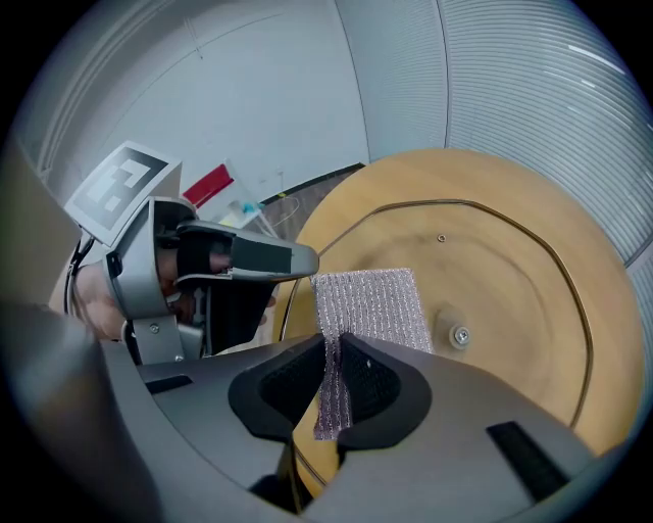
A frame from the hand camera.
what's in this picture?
a gripper is holding a striped, greyish-purple cloth over a round wooden surface, with a second hand-held gripper on the left.
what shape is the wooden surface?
it's round.
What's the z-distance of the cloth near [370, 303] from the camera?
Around 0.113 m.
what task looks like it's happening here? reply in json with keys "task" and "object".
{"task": "handling a cloth with grippers, maybe folding it or wiping with it", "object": "striped greyish-purple cloth"}
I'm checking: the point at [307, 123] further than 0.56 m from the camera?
Yes.
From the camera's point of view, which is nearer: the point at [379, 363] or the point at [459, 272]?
The closer one is the point at [379, 363].
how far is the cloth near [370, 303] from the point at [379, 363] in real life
About 0.050 m, straight-line.
